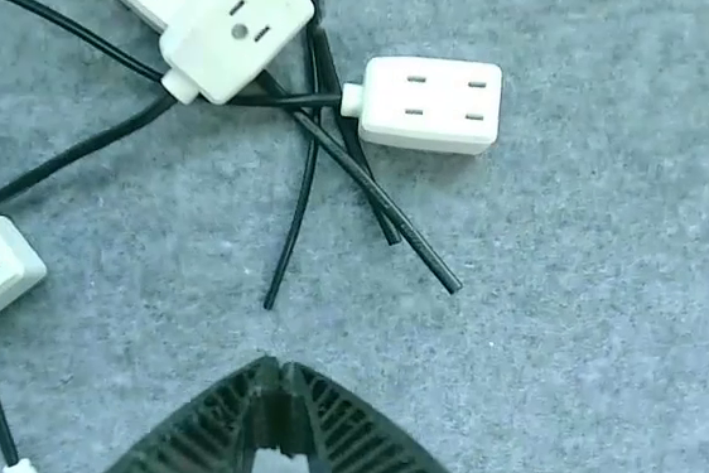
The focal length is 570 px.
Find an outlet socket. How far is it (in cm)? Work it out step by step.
Pixel: (429, 105)
Edges: (341, 97), (499, 110)
Apparent size = sqrt((499 - 341)^2 + (110 - 97)^2) = 159 px
Real size ≈ 5.8 cm
Depth = focal length * real size / apparent size = 570 * 5.8 / 159 = 20.8 cm
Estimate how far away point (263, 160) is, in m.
0.226
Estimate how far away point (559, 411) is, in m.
0.231
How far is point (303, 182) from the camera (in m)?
0.223
